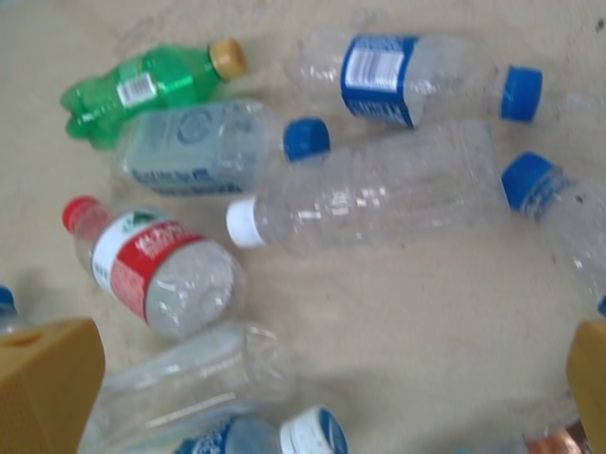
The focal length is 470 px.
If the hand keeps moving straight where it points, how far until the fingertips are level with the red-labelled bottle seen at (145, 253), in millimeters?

152mm

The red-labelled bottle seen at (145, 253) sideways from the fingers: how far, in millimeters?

111mm left

